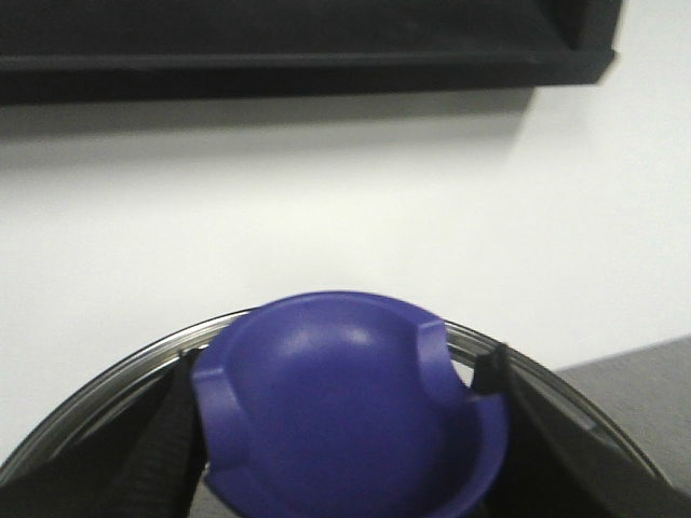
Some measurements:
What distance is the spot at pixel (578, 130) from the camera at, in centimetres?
The depth is 46.1 centimetres.
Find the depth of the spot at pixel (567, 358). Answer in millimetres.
It's roughly 558 millimetres from the lens.
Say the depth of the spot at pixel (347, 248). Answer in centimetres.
It's about 42.5 centimetres away.
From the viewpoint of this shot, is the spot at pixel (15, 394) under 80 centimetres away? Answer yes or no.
Yes
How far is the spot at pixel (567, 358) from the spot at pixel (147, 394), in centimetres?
Looks like 54.7 centimetres.
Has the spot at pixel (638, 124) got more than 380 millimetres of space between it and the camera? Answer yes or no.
Yes
